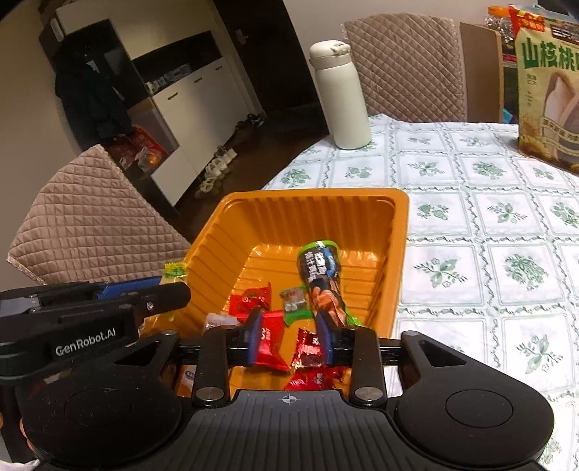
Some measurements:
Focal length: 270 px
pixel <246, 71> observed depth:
252.0 cm
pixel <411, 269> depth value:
24.9 cm
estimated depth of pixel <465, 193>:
28.4 cm
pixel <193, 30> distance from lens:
182.1 cm
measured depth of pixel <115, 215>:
66.7 cm
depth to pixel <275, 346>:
23.2 cm
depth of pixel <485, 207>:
26.1 cm
